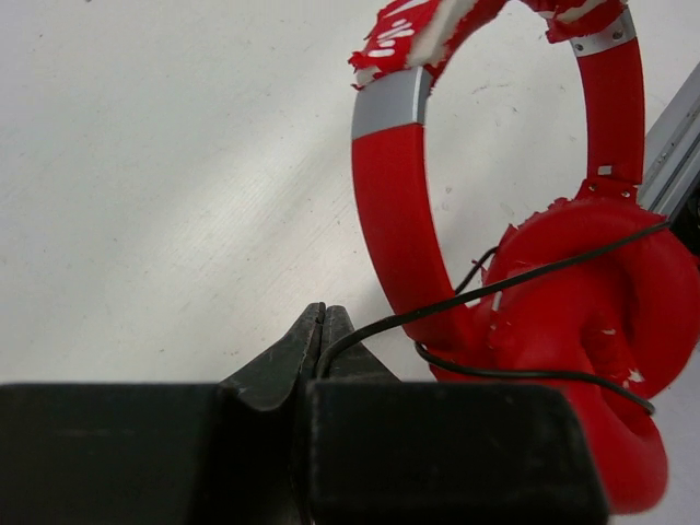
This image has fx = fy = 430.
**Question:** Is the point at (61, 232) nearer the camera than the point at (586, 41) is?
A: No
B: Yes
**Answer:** A

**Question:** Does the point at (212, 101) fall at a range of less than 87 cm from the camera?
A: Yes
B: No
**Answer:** A

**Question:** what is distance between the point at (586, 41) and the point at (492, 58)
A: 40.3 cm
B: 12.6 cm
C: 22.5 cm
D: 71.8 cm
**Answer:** C

